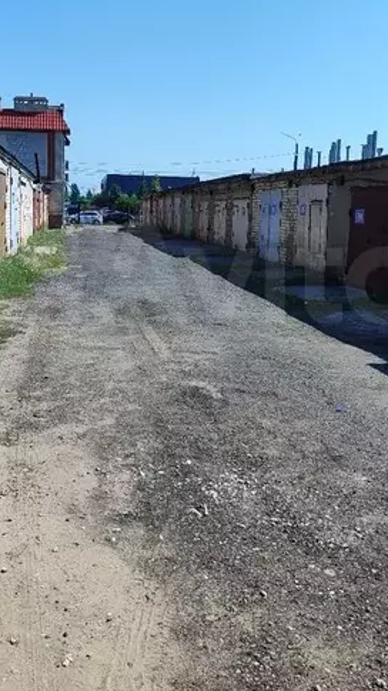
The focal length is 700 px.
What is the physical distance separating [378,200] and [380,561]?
1217 centimetres

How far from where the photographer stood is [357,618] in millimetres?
3297

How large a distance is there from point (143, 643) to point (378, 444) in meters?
3.11

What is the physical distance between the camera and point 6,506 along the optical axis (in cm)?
426

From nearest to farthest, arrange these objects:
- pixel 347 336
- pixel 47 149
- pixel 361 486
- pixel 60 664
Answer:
pixel 60 664 → pixel 361 486 → pixel 347 336 → pixel 47 149

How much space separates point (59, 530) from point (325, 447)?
2.34 metres

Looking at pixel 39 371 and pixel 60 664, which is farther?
pixel 39 371

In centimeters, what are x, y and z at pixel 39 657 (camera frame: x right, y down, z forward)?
(-62, 123, 293)

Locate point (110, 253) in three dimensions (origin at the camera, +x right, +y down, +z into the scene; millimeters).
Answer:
(-2981, -3299, 24930)

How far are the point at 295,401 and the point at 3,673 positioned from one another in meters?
4.33

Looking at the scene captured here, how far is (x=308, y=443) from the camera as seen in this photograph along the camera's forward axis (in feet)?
18.4

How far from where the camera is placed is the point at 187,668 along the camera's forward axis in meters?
2.92

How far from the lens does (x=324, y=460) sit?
5235mm

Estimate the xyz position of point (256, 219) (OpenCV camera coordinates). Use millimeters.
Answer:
(2130, -4344, 23895)

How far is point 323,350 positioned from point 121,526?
5613mm

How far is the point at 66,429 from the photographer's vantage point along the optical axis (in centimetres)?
567

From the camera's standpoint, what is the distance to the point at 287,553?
385 centimetres

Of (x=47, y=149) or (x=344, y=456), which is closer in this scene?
(x=344, y=456)

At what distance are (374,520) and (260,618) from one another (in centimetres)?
131

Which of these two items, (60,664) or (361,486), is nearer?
(60,664)

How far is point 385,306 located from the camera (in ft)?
44.4

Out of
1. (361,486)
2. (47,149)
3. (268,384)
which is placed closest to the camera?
(361,486)

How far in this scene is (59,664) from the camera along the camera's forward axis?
9.47 ft
